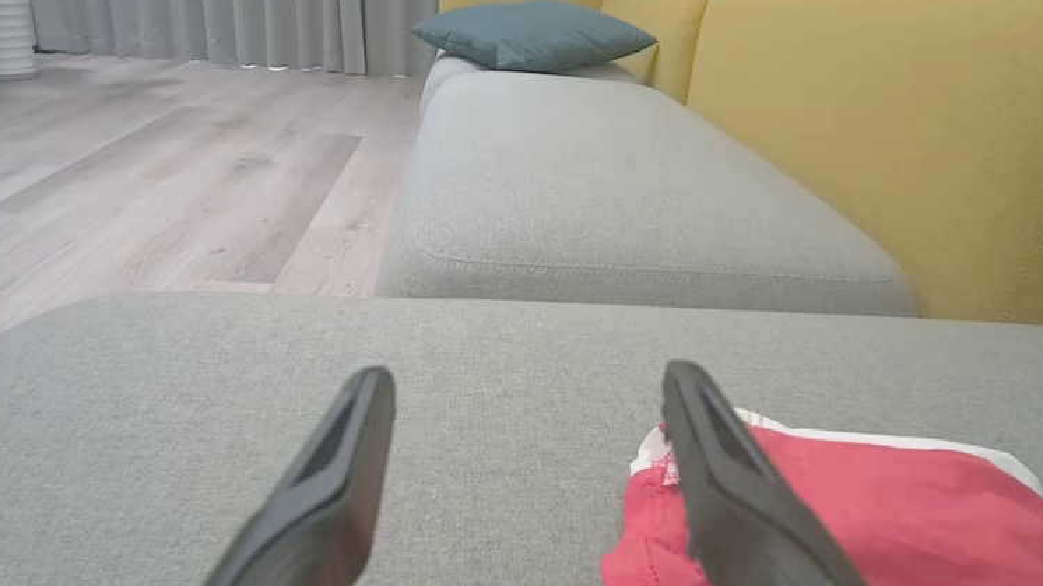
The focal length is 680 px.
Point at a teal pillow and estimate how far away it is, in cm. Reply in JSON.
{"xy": [545, 35], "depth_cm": 166.3}
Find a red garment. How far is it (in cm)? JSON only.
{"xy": [962, 546], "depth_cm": 21.6}
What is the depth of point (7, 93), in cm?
258.5
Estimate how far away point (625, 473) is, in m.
0.313
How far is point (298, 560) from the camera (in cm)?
7.2
